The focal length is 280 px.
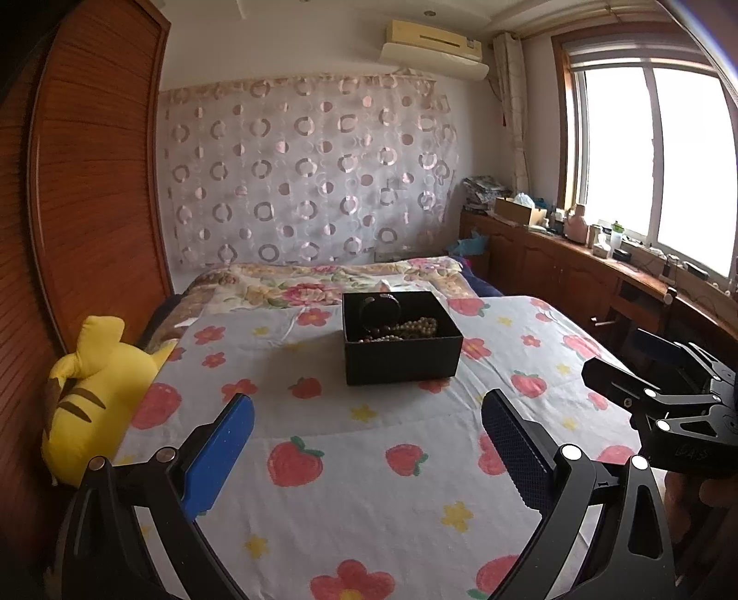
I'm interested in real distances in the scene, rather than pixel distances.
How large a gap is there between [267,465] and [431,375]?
20.0cm

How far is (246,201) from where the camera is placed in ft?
5.982

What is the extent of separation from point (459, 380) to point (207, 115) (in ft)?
7.459

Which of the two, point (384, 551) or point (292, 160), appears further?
point (292, 160)

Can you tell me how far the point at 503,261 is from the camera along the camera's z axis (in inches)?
71.40

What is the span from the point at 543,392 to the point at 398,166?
2063 millimetres

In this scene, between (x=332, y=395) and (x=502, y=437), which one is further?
(x=332, y=395)

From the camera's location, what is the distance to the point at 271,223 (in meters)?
1.944

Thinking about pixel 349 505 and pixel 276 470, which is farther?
pixel 276 470

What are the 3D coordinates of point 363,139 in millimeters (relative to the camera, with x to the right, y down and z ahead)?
(-40, -1283, 1804)

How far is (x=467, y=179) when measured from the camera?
2.095m

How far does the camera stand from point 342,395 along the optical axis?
294mm

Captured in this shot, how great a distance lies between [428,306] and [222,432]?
0.349 m

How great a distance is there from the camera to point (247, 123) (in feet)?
5.100

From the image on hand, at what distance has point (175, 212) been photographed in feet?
5.540

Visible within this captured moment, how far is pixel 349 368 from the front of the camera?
11.58 inches

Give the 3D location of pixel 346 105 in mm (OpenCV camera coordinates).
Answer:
(-164, -1516, 1657)

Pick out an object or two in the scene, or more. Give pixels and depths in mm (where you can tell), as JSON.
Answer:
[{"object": "dark bangle", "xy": [380, 310]}, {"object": "box", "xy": [402, 345], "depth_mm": 288}, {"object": "bed", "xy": [369, 484], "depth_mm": 200}]
